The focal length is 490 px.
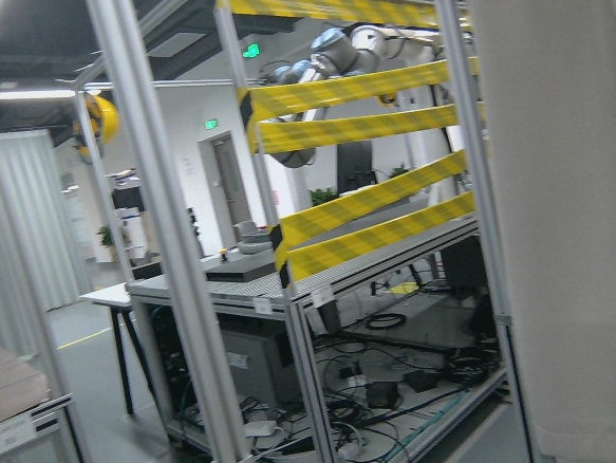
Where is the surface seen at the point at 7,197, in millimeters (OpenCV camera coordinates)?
(-569, -65, 935)

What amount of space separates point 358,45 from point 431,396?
1.471 m

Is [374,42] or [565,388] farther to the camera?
[374,42]

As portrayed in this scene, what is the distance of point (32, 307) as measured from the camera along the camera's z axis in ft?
3.104

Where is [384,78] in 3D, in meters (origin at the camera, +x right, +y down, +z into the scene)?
(0.275, -0.552, 1.770)

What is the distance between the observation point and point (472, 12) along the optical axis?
0.792 metres

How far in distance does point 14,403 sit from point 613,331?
1.117m

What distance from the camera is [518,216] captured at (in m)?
0.811

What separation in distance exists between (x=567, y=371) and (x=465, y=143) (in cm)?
42.7

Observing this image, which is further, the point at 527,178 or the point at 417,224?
the point at 417,224

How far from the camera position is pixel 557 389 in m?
0.817

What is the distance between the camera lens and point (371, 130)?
1.712m

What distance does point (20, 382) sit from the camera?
1.131m

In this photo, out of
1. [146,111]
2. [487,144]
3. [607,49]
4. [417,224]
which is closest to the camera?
[146,111]

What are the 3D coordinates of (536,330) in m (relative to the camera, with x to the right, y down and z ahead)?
(0.385, 0.167, 0.823)

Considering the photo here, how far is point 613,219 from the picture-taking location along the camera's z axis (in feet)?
2.435

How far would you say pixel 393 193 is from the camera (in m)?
1.766

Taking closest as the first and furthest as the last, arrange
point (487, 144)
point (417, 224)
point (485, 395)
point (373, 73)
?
1. point (487, 144)
2. point (373, 73)
3. point (417, 224)
4. point (485, 395)

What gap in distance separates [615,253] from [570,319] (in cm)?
12.9

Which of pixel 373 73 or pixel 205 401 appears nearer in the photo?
pixel 205 401

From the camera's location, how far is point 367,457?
1758 mm

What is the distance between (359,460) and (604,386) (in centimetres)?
116.4

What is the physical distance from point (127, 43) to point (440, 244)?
1.588m
